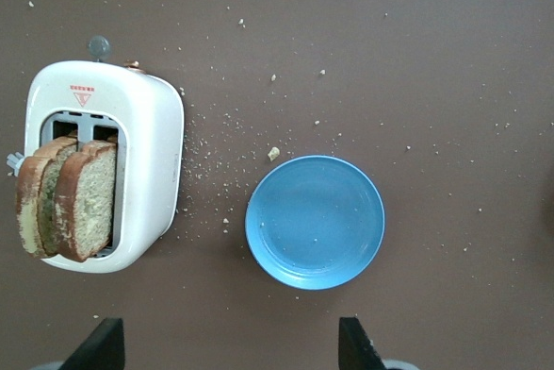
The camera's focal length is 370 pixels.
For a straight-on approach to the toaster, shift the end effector 0.139 m left and 0.130 m up.
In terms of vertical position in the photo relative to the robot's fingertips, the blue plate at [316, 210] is further up.
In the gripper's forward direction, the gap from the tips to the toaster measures 0.203 m.
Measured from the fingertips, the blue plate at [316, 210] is 0.382 m away.
